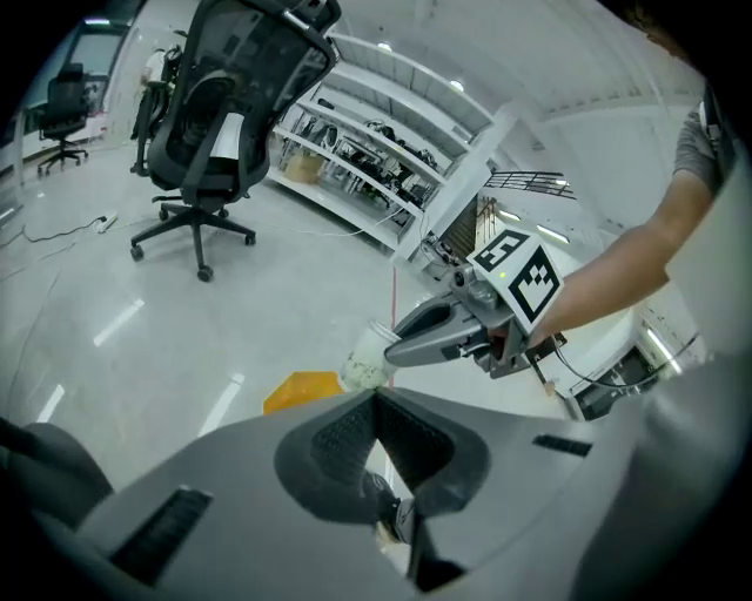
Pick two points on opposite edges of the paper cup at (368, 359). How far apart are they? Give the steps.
True size ≈ 5.7 cm
Endpoints: (354, 351), (393, 375)
Apparent size = √((393 - 354)² + (375 - 351)²) = 46 px
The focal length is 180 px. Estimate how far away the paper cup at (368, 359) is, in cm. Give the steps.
Distance from the camera = focal length × true size / apparent size = 180 × 5.7 / 46 = 22.3 cm
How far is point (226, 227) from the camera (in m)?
0.763
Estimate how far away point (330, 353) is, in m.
0.767
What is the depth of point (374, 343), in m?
0.207
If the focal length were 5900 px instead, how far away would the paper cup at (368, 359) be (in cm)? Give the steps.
Distance from the camera = focal length × true size / apparent size = 5900 × 5.7 / 46 = 731.1 cm
